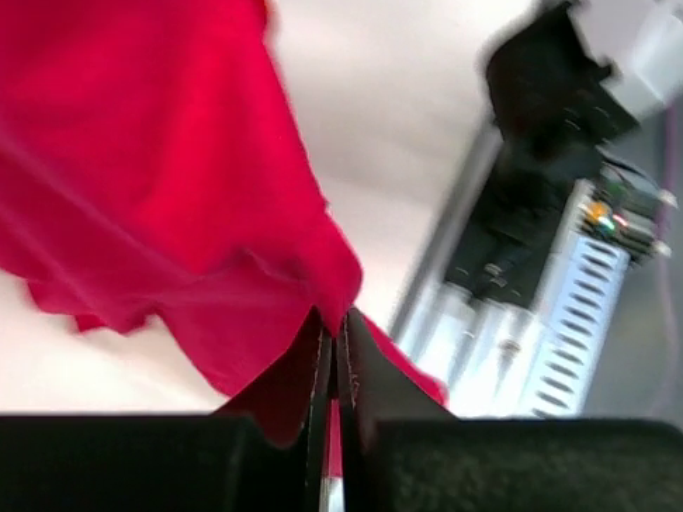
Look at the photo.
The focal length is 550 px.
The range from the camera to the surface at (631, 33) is 26.8 centimeters.
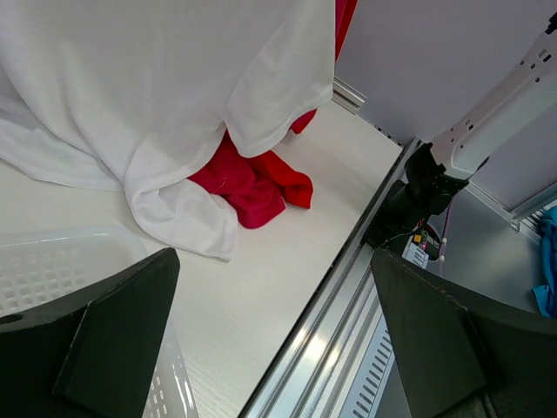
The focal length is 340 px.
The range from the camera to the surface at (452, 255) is 62.1 centimeters.
